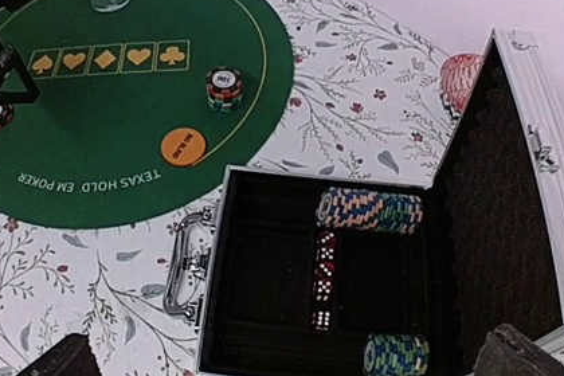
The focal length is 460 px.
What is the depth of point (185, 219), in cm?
42.7
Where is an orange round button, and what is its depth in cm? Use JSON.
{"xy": [183, 144], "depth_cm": 49.1}
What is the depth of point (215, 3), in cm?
64.7
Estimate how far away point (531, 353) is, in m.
0.076
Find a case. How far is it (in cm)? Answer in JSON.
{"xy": [505, 250], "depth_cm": 27.0}
